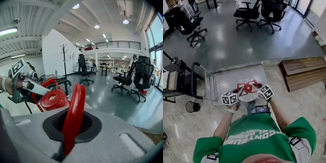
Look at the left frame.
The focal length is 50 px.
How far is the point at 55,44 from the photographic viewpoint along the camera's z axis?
2.15 metres

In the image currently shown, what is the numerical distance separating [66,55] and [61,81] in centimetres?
319.9

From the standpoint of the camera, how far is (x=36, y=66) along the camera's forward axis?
130.90 inches

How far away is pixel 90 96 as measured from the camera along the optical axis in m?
1.27

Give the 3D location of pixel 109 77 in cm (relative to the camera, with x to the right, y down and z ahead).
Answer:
(193.6, -29.9, 316.8)

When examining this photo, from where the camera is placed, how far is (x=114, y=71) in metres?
5.17

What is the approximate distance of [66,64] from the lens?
11.054 ft

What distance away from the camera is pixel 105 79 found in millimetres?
2771

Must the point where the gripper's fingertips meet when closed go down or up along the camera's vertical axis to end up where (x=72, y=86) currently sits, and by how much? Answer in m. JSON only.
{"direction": "down", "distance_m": 0.155}

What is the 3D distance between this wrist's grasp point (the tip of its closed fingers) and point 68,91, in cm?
153.6

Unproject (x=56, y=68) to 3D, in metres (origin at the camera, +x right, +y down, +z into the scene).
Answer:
(-1.469, -0.783, 2.565)

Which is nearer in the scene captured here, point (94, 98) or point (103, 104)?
point (103, 104)

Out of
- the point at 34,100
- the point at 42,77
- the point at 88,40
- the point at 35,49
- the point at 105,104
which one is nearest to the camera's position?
the point at 34,100

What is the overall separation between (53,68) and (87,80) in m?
1.98

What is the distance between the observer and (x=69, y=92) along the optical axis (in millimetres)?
1474

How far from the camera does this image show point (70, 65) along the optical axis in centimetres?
373.5

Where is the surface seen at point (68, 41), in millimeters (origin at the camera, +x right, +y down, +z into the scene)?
(-907, -3235, 3135)

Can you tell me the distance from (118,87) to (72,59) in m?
3.71

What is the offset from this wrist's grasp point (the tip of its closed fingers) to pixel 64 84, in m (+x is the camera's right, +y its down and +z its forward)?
(-0.411, 0.016, 1.093)

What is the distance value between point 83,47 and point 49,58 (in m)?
6.35

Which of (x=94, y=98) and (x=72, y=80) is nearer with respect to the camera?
(x=94, y=98)

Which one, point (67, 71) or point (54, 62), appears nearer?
point (54, 62)

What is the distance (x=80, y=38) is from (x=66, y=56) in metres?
4.87

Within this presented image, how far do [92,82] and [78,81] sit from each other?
699 mm

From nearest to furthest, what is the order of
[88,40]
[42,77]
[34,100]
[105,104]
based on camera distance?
[34,100], [105,104], [42,77], [88,40]

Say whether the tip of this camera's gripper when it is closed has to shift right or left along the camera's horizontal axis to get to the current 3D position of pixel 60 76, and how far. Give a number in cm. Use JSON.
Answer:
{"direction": "left", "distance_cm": 54.6}

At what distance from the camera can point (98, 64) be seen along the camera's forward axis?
6119 millimetres
